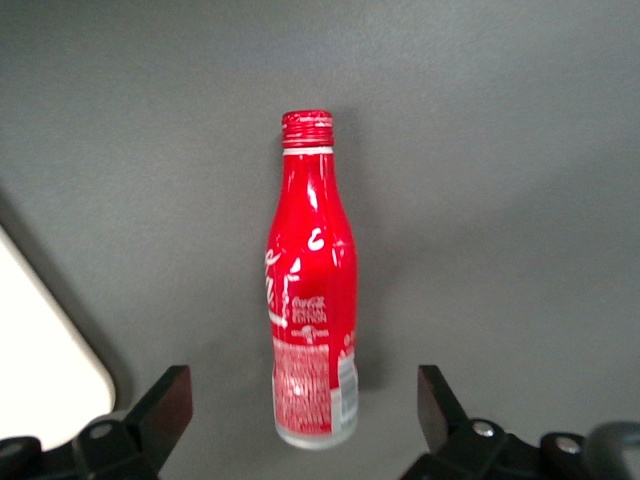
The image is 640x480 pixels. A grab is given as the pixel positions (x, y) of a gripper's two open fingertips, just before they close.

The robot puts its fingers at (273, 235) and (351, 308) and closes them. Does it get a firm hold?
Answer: No

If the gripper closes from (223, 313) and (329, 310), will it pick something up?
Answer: No

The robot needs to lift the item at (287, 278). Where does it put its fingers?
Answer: [[252, 277], [374, 275]]

